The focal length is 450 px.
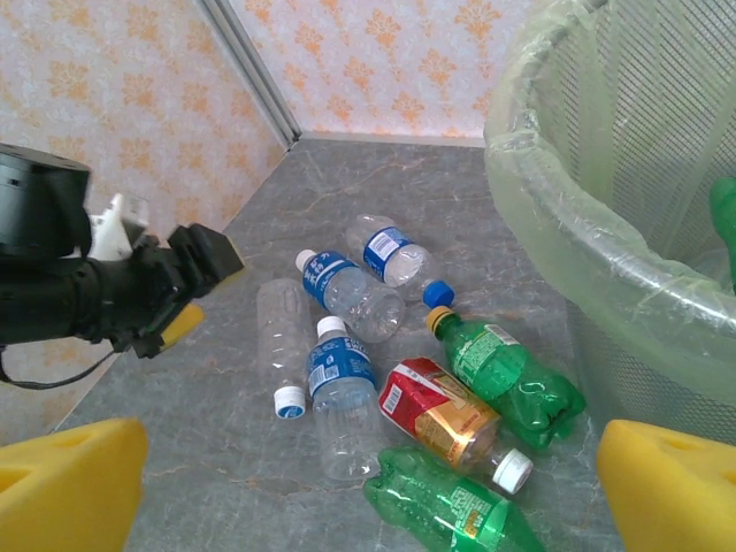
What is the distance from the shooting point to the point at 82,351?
26.68 inches

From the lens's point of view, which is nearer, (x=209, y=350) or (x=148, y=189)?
(x=209, y=350)

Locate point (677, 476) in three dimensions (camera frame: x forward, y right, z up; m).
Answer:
(0.071, 0.049, -0.033)

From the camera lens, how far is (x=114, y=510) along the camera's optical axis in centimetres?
8.3

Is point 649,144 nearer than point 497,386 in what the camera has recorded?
Yes

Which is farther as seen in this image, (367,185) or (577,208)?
(367,185)

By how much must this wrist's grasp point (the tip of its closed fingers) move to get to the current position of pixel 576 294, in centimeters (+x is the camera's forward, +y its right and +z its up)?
(8.1, 7.9, 2.6)

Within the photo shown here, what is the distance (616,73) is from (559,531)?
1.051ft

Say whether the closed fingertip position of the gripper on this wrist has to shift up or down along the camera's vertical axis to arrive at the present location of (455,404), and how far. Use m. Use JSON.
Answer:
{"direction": "down", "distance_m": 0.072}

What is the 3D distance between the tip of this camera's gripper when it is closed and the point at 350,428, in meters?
0.313

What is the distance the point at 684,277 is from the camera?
128 mm

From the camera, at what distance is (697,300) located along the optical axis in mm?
124

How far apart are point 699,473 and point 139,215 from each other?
0.429m

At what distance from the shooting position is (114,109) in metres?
0.648

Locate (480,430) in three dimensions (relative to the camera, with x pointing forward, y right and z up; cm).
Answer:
(34.8, 8.3, -12.3)

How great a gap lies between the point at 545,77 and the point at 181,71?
668 millimetres

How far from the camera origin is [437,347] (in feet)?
1.535

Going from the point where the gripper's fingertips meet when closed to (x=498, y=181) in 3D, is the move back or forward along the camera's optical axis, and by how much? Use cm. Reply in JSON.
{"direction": "forward", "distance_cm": 9.9}

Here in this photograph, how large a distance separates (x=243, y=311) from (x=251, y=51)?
0.468 metres

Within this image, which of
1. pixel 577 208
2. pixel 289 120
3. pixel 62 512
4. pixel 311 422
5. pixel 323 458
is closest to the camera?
pixel 62 512

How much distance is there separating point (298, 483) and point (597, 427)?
27.4 centimetres

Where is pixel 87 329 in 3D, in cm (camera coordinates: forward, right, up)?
(32.1, -20.5, -4.1)

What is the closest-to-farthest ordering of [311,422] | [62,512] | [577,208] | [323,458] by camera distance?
[62,512] → [577,208] → [323,458] → [311,422]

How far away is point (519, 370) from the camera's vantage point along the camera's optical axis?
14.29 inches

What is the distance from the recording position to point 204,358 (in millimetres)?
584

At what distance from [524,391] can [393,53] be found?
1.678 ft

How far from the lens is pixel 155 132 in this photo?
2.308ft
